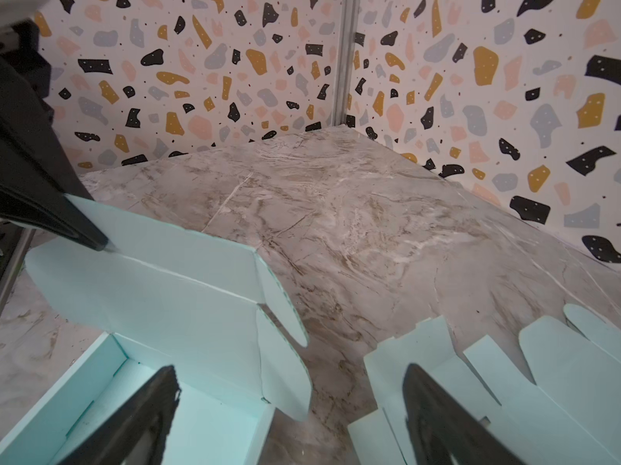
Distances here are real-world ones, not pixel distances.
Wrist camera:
how far apart the spot at pixel (503, 363) and the spot at pixel (276, 396)
A rough figure will do.
0.22 metres.
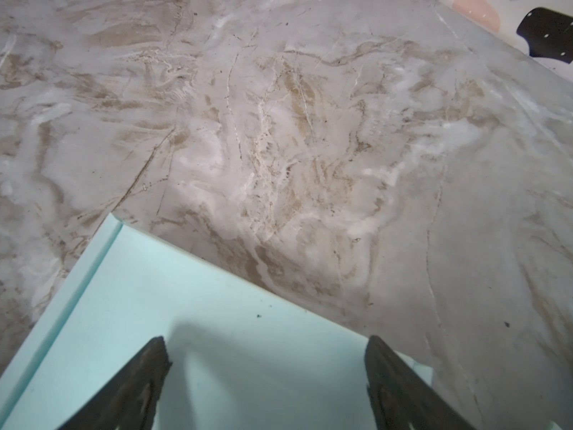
how far apart the spot at pixel (157, 256) and the spot at pixel (19, 288)
A rough figure will do.
0.11 metres.
